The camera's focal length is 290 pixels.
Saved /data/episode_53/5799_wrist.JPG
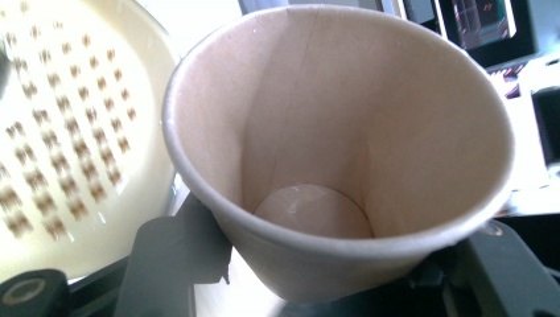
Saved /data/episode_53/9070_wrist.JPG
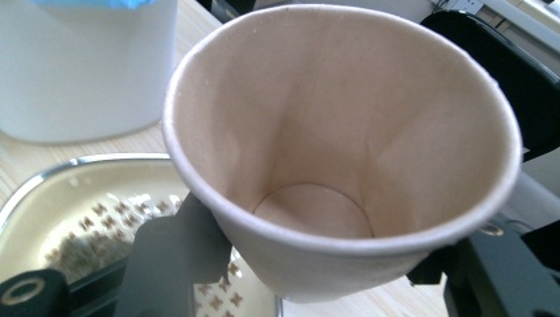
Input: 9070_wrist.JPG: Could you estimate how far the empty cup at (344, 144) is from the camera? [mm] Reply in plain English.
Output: The camera is 127 millimetres from the empty cup at (344, 144).
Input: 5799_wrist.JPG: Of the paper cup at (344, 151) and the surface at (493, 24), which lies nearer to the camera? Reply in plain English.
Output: The paper cup at (344, 151) is in front.
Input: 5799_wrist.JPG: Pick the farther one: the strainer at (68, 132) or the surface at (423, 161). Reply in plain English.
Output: The strainer at (68, 132) is further away.
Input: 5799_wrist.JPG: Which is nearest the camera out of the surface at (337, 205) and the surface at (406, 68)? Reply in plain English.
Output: The surface at (406, 68), by the look of it.
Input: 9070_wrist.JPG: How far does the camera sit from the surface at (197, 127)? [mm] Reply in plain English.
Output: Close to 74 millimetres.
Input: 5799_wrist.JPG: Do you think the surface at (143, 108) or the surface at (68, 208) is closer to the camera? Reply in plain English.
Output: The surface at (68, 208), by the look of it.
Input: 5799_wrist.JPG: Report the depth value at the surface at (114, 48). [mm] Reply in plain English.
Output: 157 millimetres, roughly.
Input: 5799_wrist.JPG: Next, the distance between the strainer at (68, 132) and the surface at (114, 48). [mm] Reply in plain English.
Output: They're about 54 millimetres apart.
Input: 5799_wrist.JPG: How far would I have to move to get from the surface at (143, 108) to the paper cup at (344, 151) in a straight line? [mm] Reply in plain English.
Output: Close to 116 millimetres.
